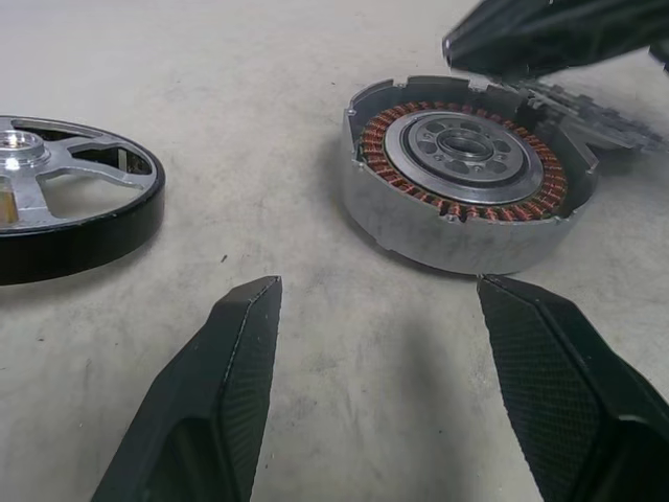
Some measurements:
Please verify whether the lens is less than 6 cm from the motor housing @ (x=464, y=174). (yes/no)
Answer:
no
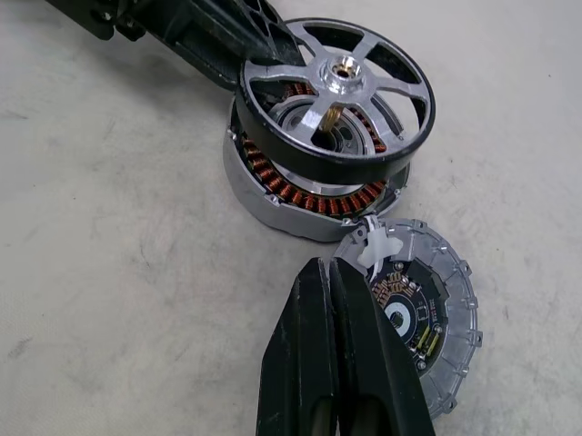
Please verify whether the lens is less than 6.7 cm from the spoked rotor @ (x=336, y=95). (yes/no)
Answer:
no
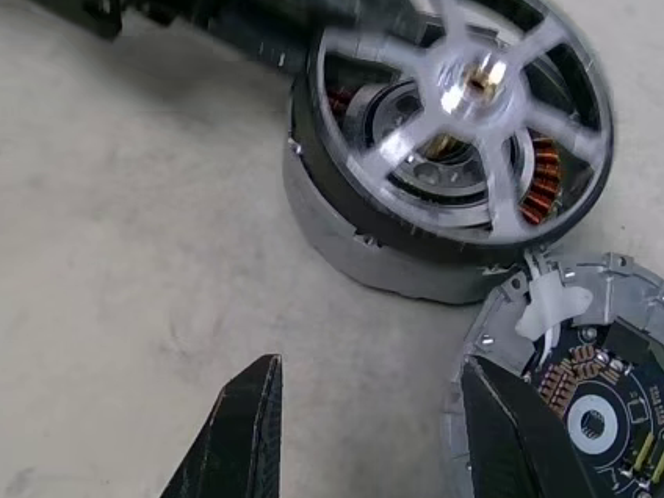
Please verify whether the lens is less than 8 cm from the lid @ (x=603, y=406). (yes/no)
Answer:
no
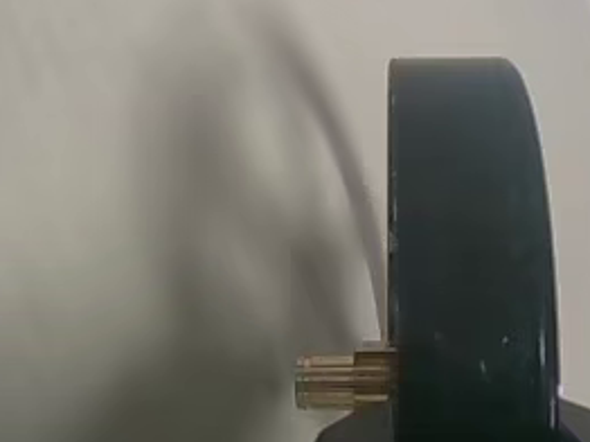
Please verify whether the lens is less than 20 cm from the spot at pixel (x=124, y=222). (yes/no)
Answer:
yes
